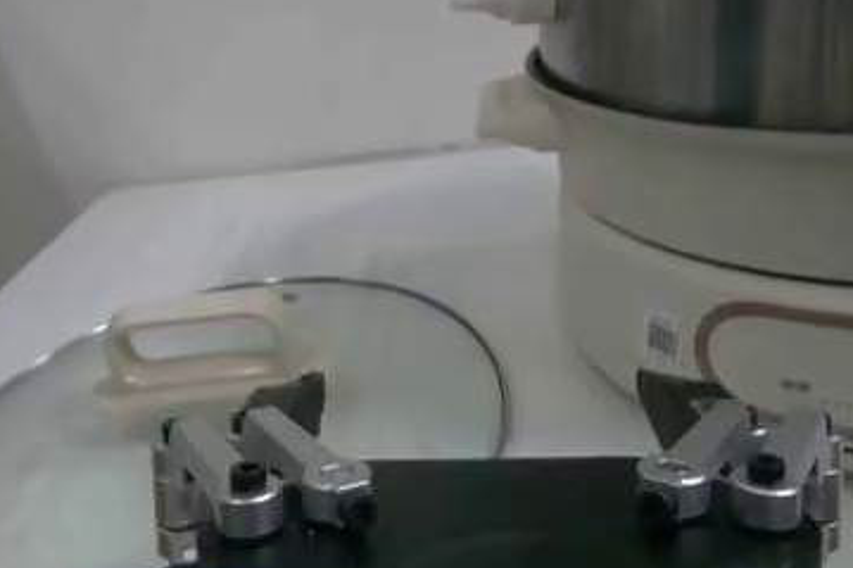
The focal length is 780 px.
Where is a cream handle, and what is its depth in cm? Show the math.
Position in the image: (262, 367)
Edges: (103, 342), (290, 334)
Size in the image = sqrt((290 - 103)^2 + (342 - 334)^2) = 187 px
Actual size: about 8.9 cm
Depth = focal length * actual size / size in the image = 780 * 8.9 / 187 = 37.1 cm
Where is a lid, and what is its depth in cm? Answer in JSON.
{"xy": [24, 512], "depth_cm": 34.2}
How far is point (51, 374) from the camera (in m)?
0.444
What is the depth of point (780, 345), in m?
0.290
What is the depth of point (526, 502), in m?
0.156
